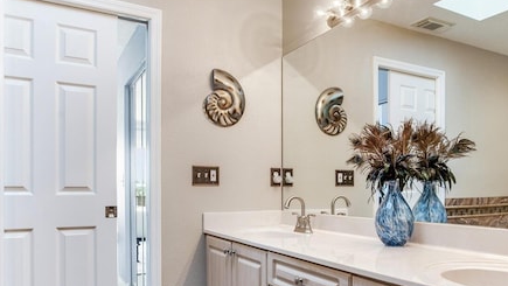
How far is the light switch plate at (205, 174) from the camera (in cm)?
263.5
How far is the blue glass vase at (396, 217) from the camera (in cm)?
186.0
